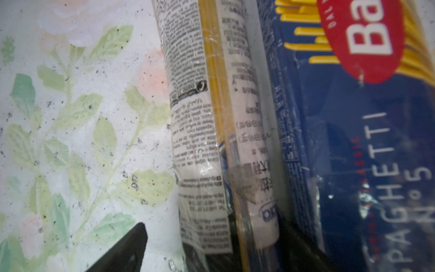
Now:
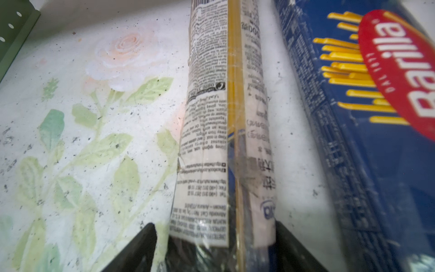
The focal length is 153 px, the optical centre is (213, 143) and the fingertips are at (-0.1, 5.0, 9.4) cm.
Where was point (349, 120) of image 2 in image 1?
[292, 62]
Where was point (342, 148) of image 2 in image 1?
[283, 92]
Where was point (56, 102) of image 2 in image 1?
[19, 65]
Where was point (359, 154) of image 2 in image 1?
[293, 96]
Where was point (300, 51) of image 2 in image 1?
out of view
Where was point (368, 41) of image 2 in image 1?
out of view
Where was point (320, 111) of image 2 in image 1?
[270, 54]
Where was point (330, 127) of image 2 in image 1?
[276, 71]
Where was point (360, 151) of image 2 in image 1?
[294, 94]
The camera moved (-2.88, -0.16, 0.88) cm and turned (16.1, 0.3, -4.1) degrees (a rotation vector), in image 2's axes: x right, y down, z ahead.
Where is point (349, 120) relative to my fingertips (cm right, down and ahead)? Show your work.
In image 1: (292, 62)
Lens distortion: small
Corrected for the turn = (292, 62) rotated by (-16.1, -0.3, 4.1) degrees = (287, 116)
Disparity in x = 287 − 349 = -62 px
Pixels from centre = 287 − 213 = 74 px
Depth = (focal length × move right − pixels from centre × move ahead) ÷ disparity = (153 × (-2.88) − 74 × 0.88) ÷ (-62) = (-440.64 − 65.12) ÷ (-62) = -505.76 ÷ (-62) = 8.2 cm
Right of the camera = (x − centre x) × depth ÷ focal length = (349 − 213) × 8.2 ÷ 153 = 7.3 cm
Down from the camera = (y − centre y) × depth ÷ focal length = (120 − 143) × 8.2 ÷ 153 = -1.2 cm
Offset = (right, down, depth) − fingertips = (7.3, -1.2, 8.2) − (-0.1, 5.0, 9.4) = (7.4, -6.2, -1.2) cm
If I closed now, would that point be between the fingertips? no
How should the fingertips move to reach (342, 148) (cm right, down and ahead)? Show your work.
In image 1: (283, 92)
Lens distortion: small
Corrected for the turn = (283, 92) rotated by (-16.1, -0.3, 4.1) degrees = (281, 142)
Disparity in x = 281 − 342 = -61 px
Pixels from centre = 281 − 213 = 68 px
Depth = (focal length × move right − pixels from centre × move ahead) ÷ disparity = (153 × (-2.88) − 68 × 0.88) ÷ (-61) = (-440.64 − 59.84) ÷ (-61) = -500.48 ÷ (-61) = 8.2 cm
Right of the camera = (x − centre x) × depth ÷ focal length = (342 − 213) × 8.2 ÷ 153 = 6.9 cm
Down from the camera = (y − centre y) × depth ÷ focal length = (148 − 143) × 8.2 ÷ 153 = 0.3 cm
Offset = (right, down, depth) − fingertips = (6.9, 0.3, 8.2) − (-0.1, 5.0, 9.4) = (7.0, -4.7, -1.2) cm
If I closed now, would that point be between the fingertips? no
